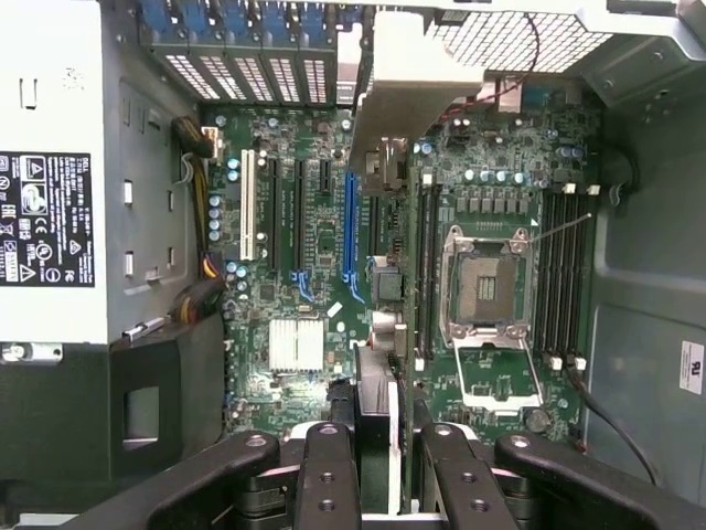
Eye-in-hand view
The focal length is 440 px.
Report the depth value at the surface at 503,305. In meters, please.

Relative to the camera, the surface at 503,305 sits at a depth of 0.364 m.

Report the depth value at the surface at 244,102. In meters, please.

Relative to the camera, the surface at 244,102 sits at a depth of 0.338 m.

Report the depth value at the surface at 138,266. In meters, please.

Relative to the camera, the surface at 138,266 sits at a depth of 0.248 m.

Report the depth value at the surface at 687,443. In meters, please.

Relative to the camera, the surface at 687,443 sits at a depth of 0.264 m.

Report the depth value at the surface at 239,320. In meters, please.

Relative to the camera, the surface at 239,320 sits at a depth of 0.357 m.

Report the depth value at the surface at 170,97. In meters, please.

Relative to the camera, the surface at 170,97 sits at a depth of 0.285 m.

